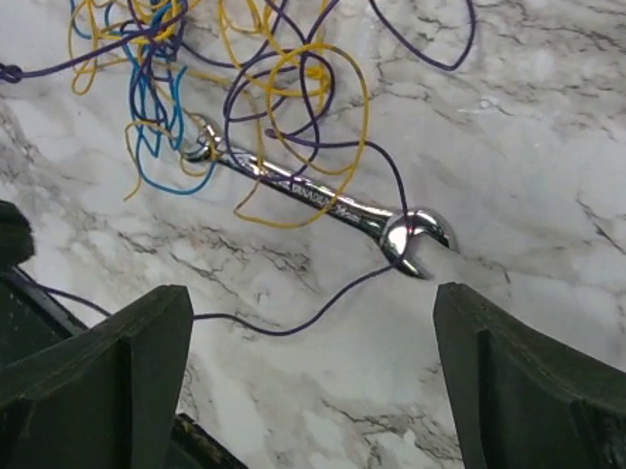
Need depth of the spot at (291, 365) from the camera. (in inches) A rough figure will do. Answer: The camera is 11 in from the spot at (291, 365).
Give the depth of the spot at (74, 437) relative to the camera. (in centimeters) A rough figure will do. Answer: It's 8 cm away.
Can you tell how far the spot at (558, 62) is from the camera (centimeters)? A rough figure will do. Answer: Close to 20 cm.
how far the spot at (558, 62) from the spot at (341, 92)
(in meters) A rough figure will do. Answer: Just about 0.09 m.
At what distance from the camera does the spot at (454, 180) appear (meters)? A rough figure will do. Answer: 0.22 m, roughly.
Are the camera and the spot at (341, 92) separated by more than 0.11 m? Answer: Yes
